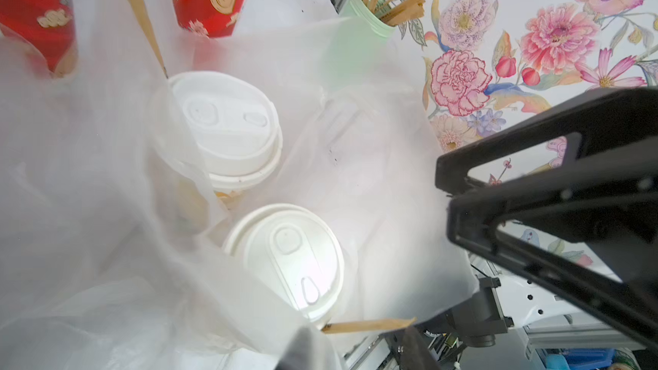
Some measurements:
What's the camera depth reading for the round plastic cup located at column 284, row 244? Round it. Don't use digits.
fifteen centimetres
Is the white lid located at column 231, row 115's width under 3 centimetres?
no
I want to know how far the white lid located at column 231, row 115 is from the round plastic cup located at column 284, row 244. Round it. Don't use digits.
nine centimetres
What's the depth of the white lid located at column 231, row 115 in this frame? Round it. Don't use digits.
seventeen centimetres
